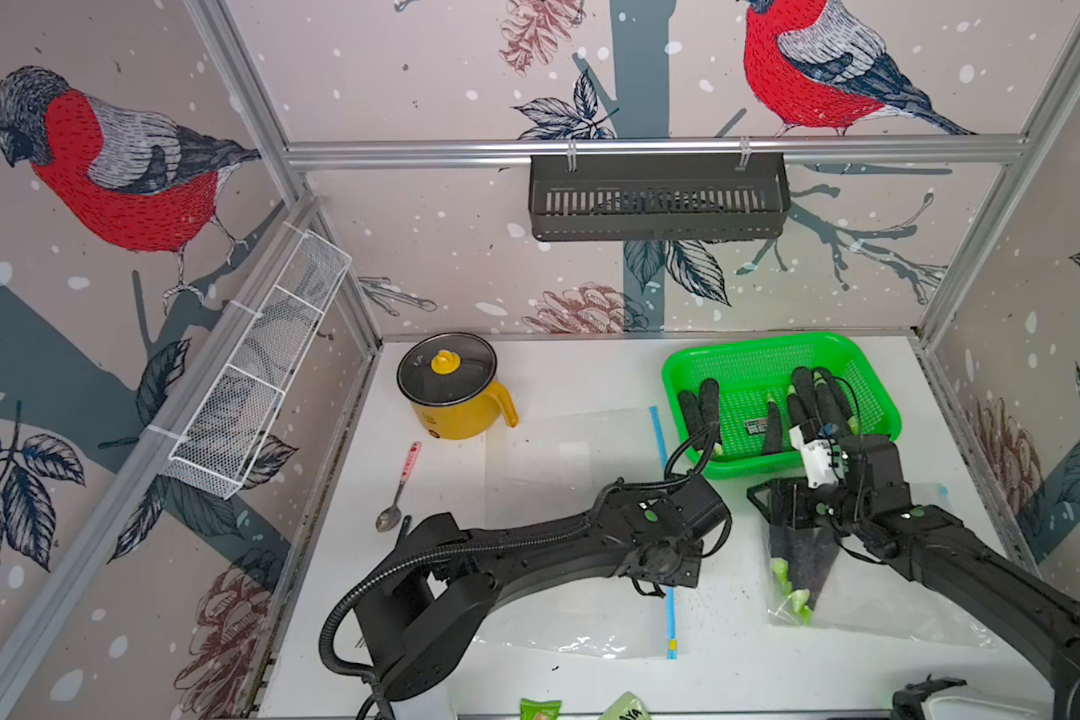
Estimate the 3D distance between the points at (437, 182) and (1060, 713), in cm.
105.3
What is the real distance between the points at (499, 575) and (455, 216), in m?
0.79
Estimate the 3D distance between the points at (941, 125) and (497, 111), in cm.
71.4
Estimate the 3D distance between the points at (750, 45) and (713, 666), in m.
0.90
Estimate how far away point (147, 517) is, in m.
0.70
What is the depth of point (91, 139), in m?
0.64
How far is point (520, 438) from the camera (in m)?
1.07
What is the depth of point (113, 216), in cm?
66.5
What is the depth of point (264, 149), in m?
0.92
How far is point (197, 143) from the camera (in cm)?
79.0
